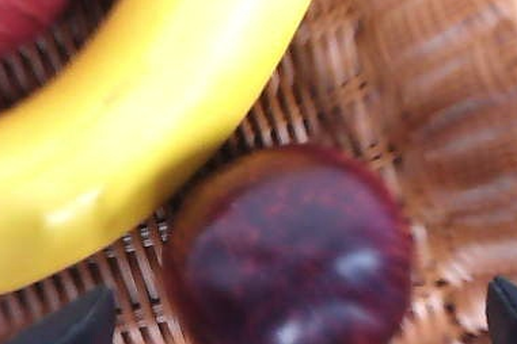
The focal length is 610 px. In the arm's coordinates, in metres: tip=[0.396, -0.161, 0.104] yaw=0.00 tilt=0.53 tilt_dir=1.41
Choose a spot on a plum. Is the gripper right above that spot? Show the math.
Plum: at (293, 270)
Going straight down, the gripper lands at: (307, 298)
Gap right in the picture ≈ -0.003 m
Gap up in the picture ≈ 0.006 m
Picture right, in the arm's axes = (cos(yaw), sin(yaw)) = (cos(0.00), sin(0.00)) = (1.000, 0.000)
Picture up, in the arm's axes = (-sin(yaw), cos(yaw)) = (0.000, 1.000)
Move = gap right × picture right + gap up × picture up = -0.003 × (1.000, 0.000) + 0.006 × (0.000, 1.000) = (-0.003, 0.006) m
Target = tip + move = (0.396, -0.161) + (-0.003, 0.006) = (0.393, -0.155) m
Length of the move = √((-0.003)² + 0.006²) = 0.007 m
Lined up (within 0.02 m)? 0.007 < 0.02, so yes
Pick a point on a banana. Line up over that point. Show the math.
Banana: at (151, 84)
Going straight down, the gripper lands at: (307, 298)
Gap right in the picture ≈ -0.035 m
Gap up in the picture ≈ 0.049 m
Picture right, in the arm's axes = (cos(yaw), sin(yaw)) = (cos(0.00), sin(0.00)) = (1.000, 0.000)
Picture up, in the arm's axes = (-sin(yaw), cos(yaw)) = (0.000, 1.000)
Move = gap right × picture right + gap up × picture up = -0.035 × (1.000, 0.000) + 0.049 × (0.000, 1.000) = (-0.035, 0.049) m
Target = tip + move = (0.396, -0.161) + (-0.035, 0.049) = (0.361, -0.112) m
Length of the move = √((-0.035)² + 0.049²) = 0.060 m
Lined up before moving (within 0.02 m)? 0.060 ≥ 0.02, so no
